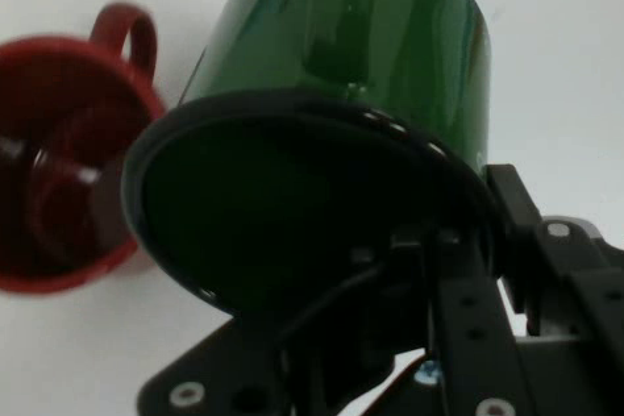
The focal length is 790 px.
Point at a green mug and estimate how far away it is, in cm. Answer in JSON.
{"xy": [348, 52], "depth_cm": 15.3}
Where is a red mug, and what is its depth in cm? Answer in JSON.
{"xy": [24, 165], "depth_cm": 36.9}
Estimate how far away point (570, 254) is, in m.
0.141
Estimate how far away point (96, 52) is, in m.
0.312
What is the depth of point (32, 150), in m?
0.372
